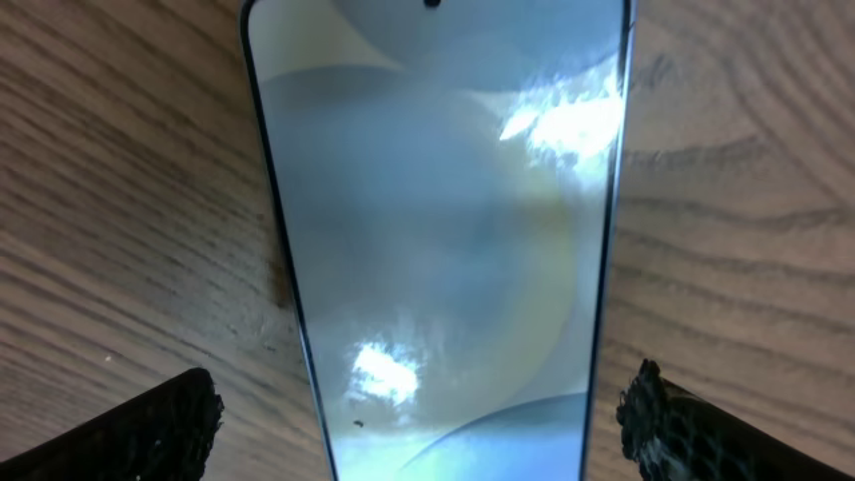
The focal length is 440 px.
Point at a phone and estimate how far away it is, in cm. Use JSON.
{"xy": [441, 106], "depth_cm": 9.0}
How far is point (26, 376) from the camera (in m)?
0.124
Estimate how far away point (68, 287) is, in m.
0.113
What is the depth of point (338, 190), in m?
0.097
